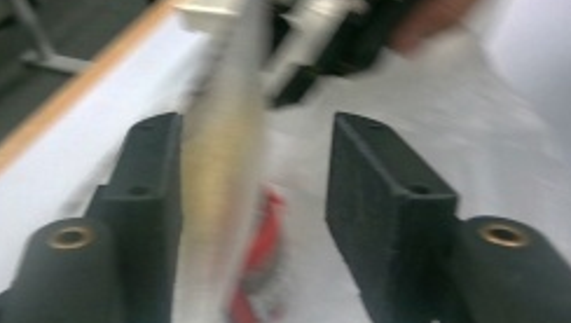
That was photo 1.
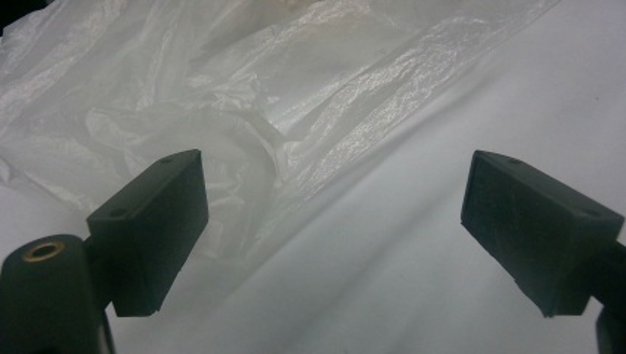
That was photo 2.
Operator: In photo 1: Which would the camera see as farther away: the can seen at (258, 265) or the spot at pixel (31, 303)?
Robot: The can seen at (258, 265)
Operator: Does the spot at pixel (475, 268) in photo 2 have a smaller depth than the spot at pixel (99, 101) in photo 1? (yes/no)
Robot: Yes
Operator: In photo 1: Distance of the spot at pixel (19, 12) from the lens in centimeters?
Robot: 169.6 cm
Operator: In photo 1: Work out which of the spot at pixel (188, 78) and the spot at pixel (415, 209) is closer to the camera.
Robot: The spot at pixel (415, 209)
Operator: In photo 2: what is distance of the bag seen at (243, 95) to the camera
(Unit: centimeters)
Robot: 21.3 cm
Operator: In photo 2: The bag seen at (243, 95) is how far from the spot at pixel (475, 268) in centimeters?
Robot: 16.7 cm
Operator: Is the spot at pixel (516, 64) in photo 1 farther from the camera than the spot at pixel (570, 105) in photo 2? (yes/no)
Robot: Yes
